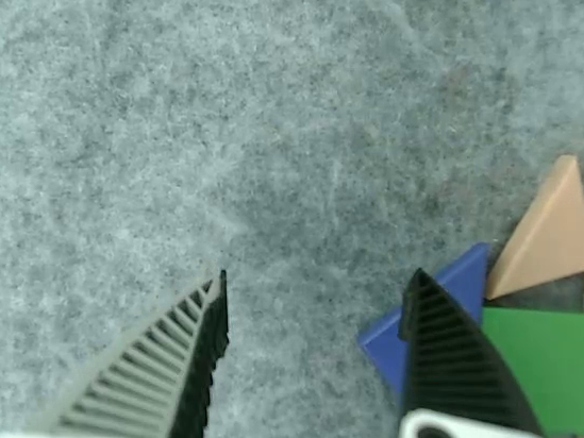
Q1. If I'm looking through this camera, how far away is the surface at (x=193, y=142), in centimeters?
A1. 14.9

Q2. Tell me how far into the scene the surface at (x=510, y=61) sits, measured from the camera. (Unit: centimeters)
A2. 15.4

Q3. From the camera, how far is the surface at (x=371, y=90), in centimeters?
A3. 15.2

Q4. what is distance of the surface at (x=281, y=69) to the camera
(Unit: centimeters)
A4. 15.1

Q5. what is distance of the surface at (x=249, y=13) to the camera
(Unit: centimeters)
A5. 15.1

